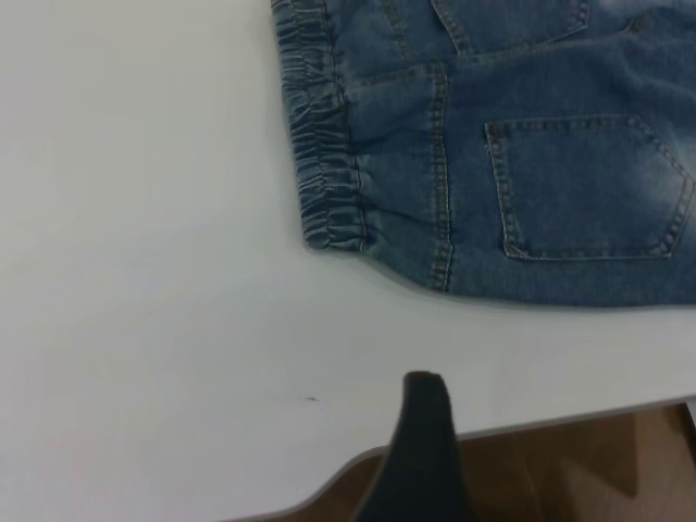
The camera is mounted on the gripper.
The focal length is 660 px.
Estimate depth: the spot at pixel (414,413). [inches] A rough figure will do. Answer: Depth: 4 inches.
